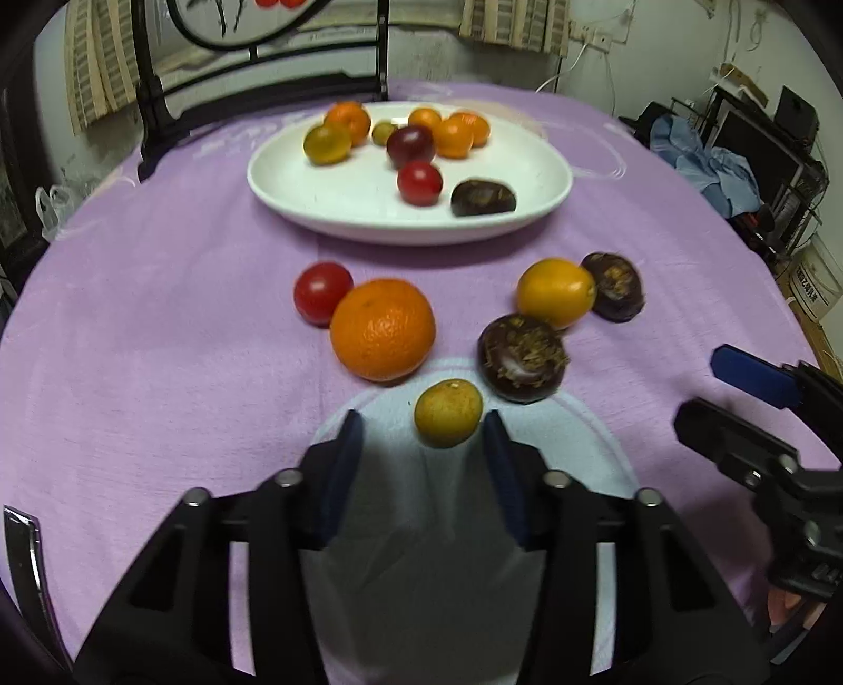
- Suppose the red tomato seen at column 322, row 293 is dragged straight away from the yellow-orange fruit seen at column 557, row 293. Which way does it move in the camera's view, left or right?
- Left.
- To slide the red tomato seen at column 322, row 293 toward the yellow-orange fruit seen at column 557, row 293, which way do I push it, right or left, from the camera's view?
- Right.
